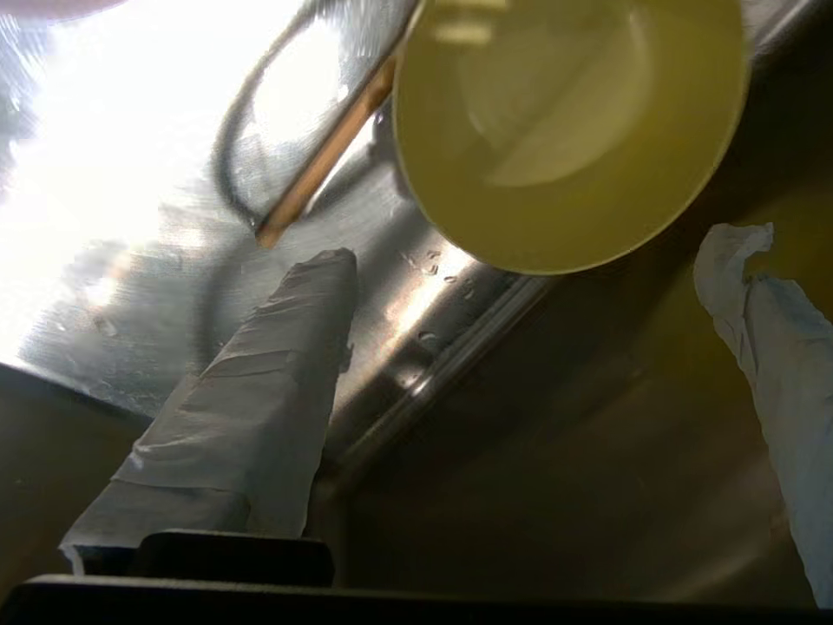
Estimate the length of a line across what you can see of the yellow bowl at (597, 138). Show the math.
True span ~ 11.8 cm
Opposite edges: (393, 138), (732, 138)
Span in the image = 732 - 393 = 339 px
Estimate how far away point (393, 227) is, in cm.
24.4
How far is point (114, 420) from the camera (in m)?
0.259
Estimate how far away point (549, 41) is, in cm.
20.6
